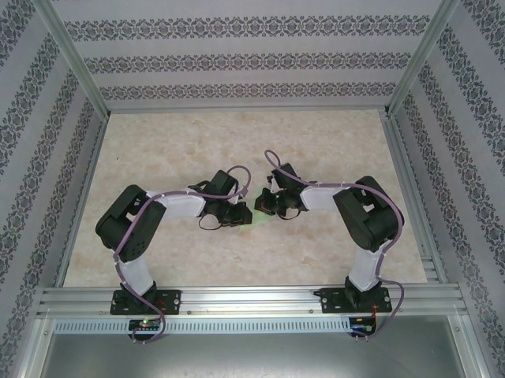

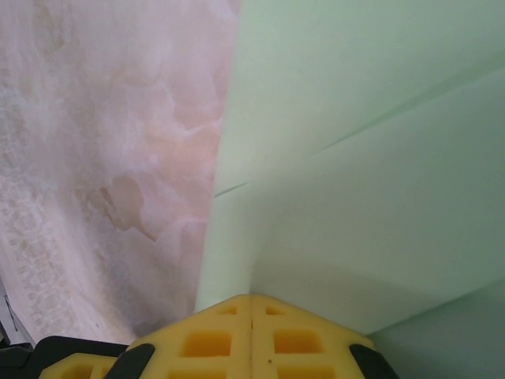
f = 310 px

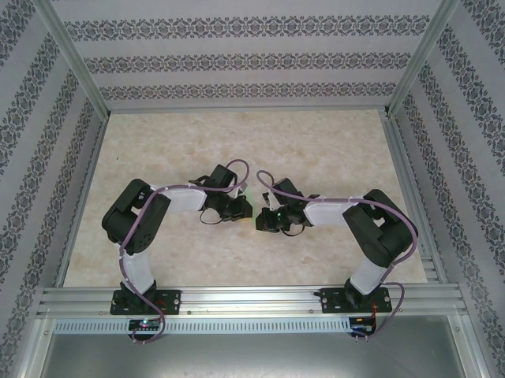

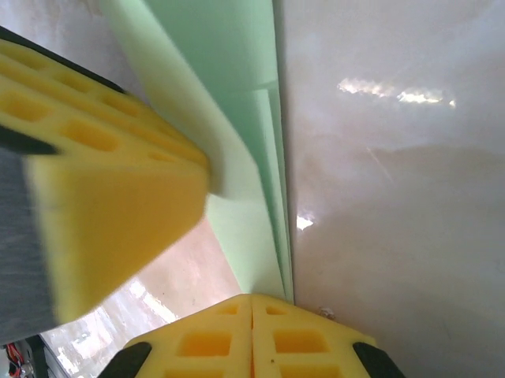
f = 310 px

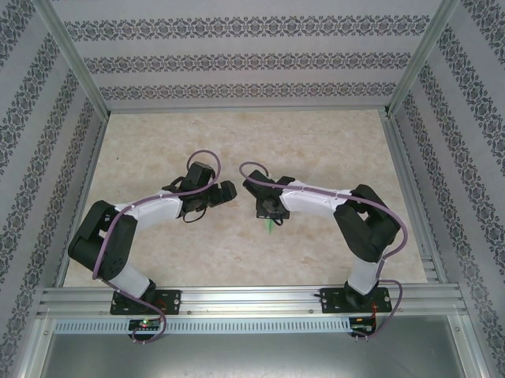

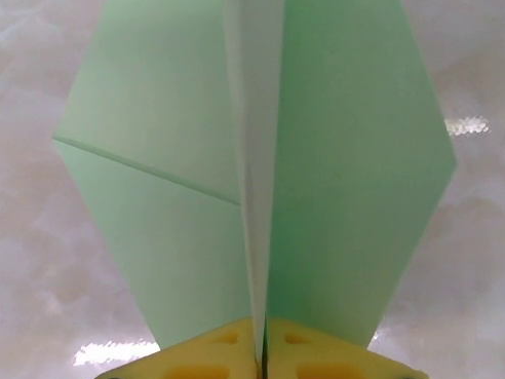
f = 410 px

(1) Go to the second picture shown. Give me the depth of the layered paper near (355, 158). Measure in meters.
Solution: The image puts the layered paper near (355, 158) at a depth of 0.062 m.
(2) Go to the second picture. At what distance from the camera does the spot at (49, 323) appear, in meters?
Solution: The spot at (49, 323) lies at roughly 0.326 m from the camera.
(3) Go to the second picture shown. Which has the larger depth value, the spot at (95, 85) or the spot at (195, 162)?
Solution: Between the spot at (95, 85) and the spot at (195, 162), the more distant from the lens is the spot at (95, 85).
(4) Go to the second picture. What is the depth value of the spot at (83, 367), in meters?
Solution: The spot at (83, 367) is at a depth of 0.114 m.
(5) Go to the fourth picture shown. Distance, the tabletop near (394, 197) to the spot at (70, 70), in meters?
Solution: The 3D distance between the tabletop near (394, 197) and the spot at (70, 70) comes to 0.086 m.
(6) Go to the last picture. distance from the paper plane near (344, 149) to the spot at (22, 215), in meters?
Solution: Taking depth into account, the paper plane near (344, 149) and the spot at (22, 215) are 0.088 m apart.
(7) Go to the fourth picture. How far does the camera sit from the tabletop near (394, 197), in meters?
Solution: Measured from the camera, the tabletop near (394, 197) is 0.062 m away.
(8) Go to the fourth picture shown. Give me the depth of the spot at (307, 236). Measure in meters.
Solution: The spot at (307, 236) has a depth from the camera of 0.077 m.
